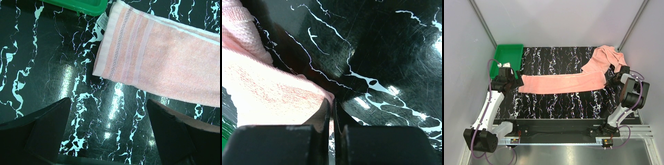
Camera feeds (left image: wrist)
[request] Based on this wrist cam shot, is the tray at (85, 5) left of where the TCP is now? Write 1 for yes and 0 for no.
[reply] 1
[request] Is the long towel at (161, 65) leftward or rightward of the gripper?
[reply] right
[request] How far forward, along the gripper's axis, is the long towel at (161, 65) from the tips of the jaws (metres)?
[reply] approx. 0.150 metres
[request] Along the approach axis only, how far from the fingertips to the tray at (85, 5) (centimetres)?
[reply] approx. 16.2 centimetres
